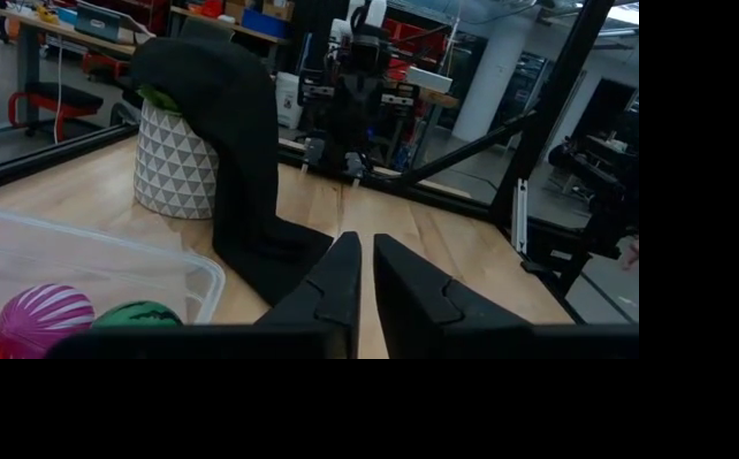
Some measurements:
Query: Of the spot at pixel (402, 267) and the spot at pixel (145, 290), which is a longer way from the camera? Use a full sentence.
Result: In terms of distance to the camera, between the spot at pixel (402, 267) and the spot at pixel (145, 290) the larger belongs to the spot at pixel (145, 290).
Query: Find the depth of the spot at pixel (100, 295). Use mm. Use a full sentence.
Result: The range from the camera to the spot at pixel (100, 295) is 304 millimeters.
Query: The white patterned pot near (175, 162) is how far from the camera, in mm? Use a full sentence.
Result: Along the camera's viewing axis, the white patterned pot near (175, 162) is 441 millimeters out.
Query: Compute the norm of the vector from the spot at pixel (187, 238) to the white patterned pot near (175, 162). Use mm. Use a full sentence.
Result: The direct distance between the spot at pixel (187, 238) and the white patterned pot near (175, 162) works out to 90 millimeters.
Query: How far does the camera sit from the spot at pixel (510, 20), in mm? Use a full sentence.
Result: Seen from the camera, the spot at pixel (510, 20) lies at a depth of 4759 millimeters.
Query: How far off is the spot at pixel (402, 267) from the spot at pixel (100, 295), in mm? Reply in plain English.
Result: Straight-line distance, the spot at pixel (100, 295) to the spot at pixel (402, 267): 306 millimeters.
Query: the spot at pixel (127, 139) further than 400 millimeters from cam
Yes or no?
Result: yes
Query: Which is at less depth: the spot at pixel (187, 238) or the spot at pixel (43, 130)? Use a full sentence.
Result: Of the spot at pixel (187, 238) and the spot at pixel (43, 130), the shallower in depth is the spot at pixel (187, 238).
